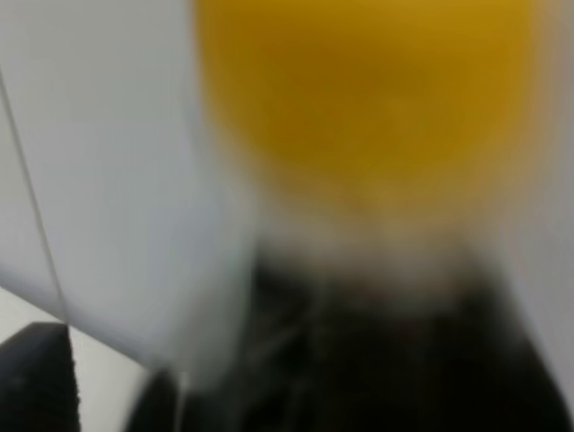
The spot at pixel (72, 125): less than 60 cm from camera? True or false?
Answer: true
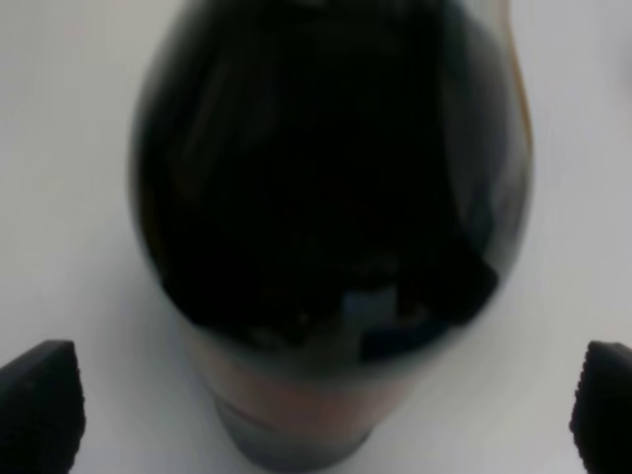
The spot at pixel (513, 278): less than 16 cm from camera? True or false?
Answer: false
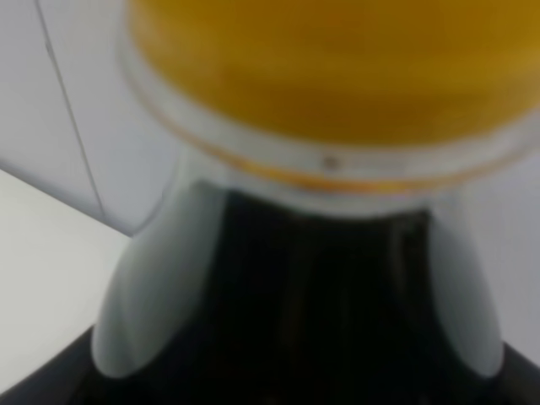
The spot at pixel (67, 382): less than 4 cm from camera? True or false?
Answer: false
